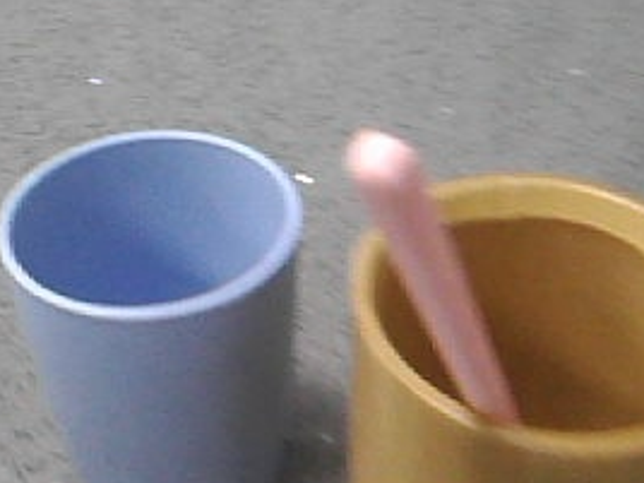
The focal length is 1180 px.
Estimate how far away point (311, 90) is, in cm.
56.3
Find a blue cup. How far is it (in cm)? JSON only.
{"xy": [147, 243], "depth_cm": 34.8}
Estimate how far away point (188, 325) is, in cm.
28.0
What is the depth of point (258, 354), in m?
0.30
